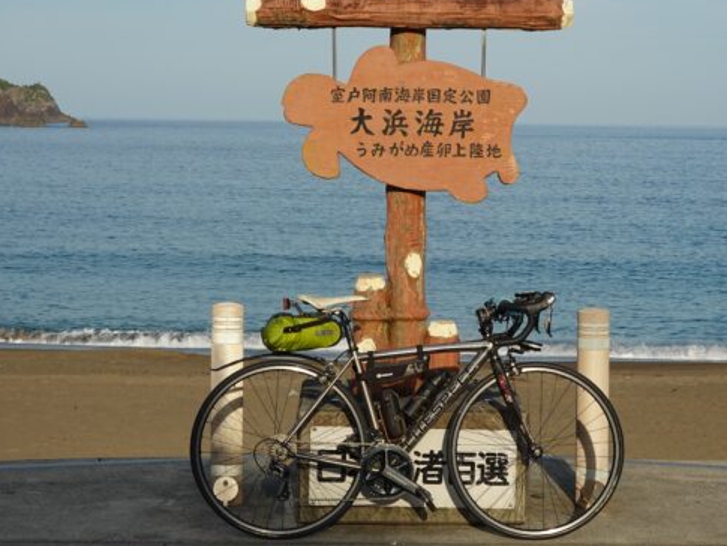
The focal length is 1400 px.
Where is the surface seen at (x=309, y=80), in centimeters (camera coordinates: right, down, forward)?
(-28, -101, 737)

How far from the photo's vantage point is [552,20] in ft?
23.9

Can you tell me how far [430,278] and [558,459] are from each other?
2202cm

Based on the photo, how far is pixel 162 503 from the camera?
280 inches

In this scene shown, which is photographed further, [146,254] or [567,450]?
[146,254]

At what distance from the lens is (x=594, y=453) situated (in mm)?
6967

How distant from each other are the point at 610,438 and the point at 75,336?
17274 mm

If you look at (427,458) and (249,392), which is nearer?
(427,458)

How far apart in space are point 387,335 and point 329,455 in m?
1.11

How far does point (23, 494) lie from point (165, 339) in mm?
14896

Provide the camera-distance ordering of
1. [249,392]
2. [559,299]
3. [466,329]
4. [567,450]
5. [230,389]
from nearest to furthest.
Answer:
[230,389] < [567,450] < [249,392] < [466,329] < [559,299]

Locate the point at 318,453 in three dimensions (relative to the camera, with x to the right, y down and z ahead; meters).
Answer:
(-0.21, 0.85, 6.59)

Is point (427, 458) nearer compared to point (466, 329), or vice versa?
point (427, 458)

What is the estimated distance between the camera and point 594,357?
6936 mm

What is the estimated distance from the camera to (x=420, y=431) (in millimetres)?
6572

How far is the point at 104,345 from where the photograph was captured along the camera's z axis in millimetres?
21730

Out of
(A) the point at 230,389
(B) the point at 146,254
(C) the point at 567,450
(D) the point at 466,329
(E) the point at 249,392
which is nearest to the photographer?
(A) the point at 230,389

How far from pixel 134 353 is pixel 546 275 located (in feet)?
48.1

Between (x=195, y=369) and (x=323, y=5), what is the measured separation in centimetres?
1040

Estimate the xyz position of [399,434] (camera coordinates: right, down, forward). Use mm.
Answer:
(170, 761, 6631)

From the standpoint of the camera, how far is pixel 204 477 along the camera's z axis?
6.58 meters

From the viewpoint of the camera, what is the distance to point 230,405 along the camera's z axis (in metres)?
6.84

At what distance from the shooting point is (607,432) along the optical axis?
22.5 feet
